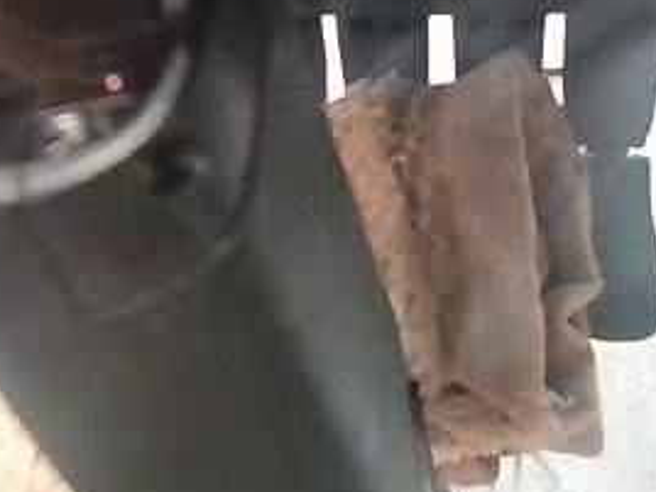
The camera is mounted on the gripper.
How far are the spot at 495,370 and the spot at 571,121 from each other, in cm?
About 3.7 centimeters apart.
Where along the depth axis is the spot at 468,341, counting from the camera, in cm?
It's 8.6 centimeters away.
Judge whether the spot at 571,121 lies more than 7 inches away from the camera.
No
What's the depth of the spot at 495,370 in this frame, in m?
The spot at 495,370 sits about 0.086 meters away.
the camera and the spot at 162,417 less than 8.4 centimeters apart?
Yes
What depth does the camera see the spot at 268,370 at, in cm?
Its depth is about 6.2 centimeters.
